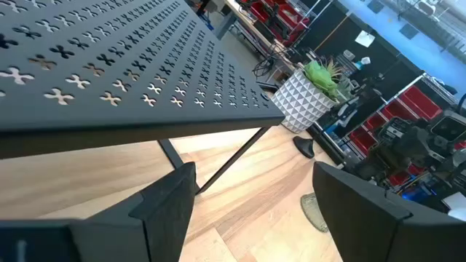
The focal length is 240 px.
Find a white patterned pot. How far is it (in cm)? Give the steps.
Pixel: (300, 99)
Opposite edges: (281, 87), (316, 120)
Apparent size = √((316 − 281)² + (120 − 87)²) = 48 px
Actual size ≈ 12.5 cm
Depth = focal length × actual size ÷ apparent size = 240 × 12.5 ÷ 48 = 62.5 cm
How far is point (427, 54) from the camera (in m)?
3.711
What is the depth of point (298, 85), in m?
0.583
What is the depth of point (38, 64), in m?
0.074
